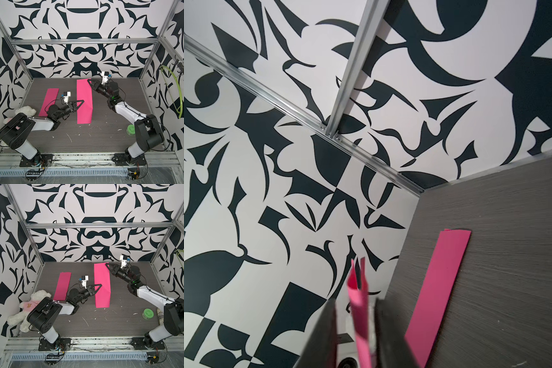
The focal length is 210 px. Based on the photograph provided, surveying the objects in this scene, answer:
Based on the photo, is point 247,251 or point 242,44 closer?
point 242,44

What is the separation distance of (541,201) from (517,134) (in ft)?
0.46

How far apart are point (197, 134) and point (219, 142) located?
0.203 feet

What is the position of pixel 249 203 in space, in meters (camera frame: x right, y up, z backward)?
(-0.371, -0.056, -0.655)

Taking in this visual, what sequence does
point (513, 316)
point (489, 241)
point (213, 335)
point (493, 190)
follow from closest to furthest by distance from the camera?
point (513, 316)
point (489, 241)
point (493, 190)
point (213, 335)

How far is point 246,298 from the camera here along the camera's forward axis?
610 millimetres

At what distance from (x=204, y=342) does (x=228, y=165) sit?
46.3 cm

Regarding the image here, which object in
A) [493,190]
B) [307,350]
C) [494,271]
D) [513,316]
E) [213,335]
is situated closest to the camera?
[307,350]

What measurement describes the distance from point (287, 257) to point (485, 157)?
62.6 centimetres

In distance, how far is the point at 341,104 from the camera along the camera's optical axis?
0.57 meters

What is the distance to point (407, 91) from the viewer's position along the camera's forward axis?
47.8 centimetres

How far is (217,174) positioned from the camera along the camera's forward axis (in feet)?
2.09

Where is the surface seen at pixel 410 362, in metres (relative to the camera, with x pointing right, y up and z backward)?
(0.012, -0.048, -0.061)

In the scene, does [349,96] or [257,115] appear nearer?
[349,96]

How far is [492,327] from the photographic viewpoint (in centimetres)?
35.3

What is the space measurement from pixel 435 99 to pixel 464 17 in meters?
0.15

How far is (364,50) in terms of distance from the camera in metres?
0.41

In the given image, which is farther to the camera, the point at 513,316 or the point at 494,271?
the point at 494,271

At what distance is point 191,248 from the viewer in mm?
585

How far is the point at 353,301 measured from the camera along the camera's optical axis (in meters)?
0.09

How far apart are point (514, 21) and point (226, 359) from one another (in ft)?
3.04

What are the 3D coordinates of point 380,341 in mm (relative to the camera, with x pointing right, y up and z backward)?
(4, -50, -73)

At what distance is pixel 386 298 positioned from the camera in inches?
26.79
